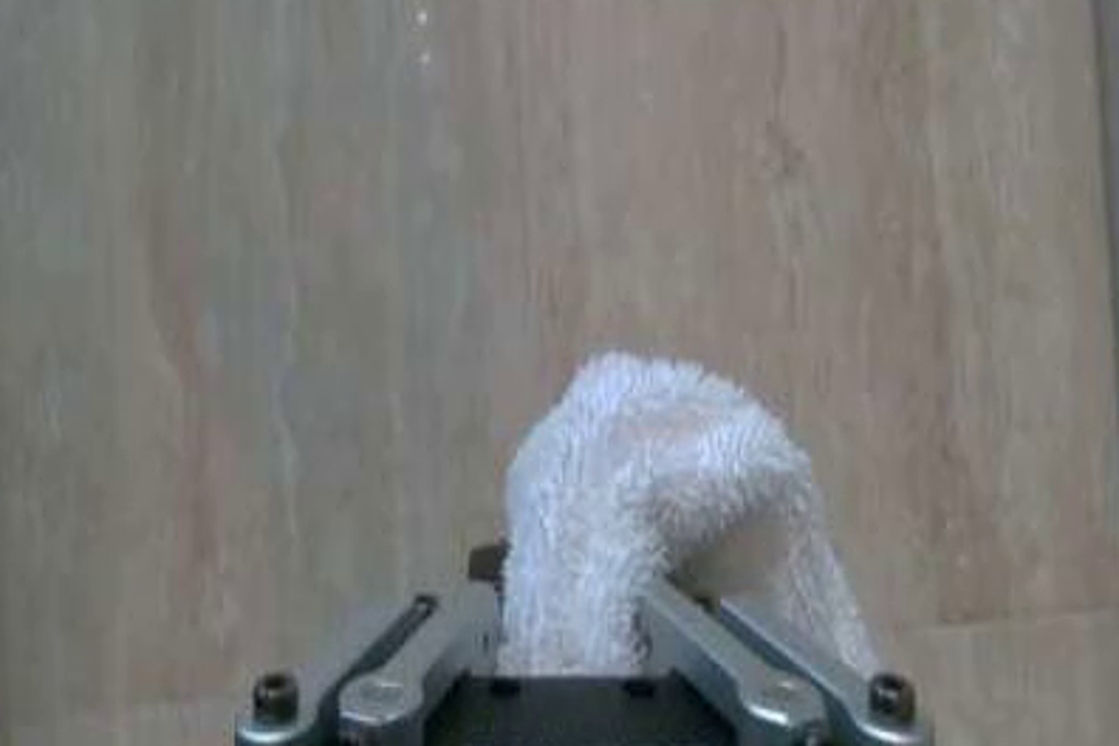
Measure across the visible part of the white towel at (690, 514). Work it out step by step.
Actual size: about 6.2 cm
Opposite edges: (510, 514), (823, 514)
Apparent size = 823 - 510 = 313 px
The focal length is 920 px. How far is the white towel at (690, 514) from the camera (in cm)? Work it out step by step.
Distance = focal length * actual size / apparent size = 920 * 6.2 / 313 = 18.2 cm
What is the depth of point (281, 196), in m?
0.38
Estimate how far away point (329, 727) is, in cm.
13.0
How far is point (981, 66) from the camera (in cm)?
37.7
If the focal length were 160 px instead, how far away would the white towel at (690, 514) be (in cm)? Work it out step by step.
Distance = focal length * actual size / apparent size = 160 * 6.2 / 313 = 3.2 cm
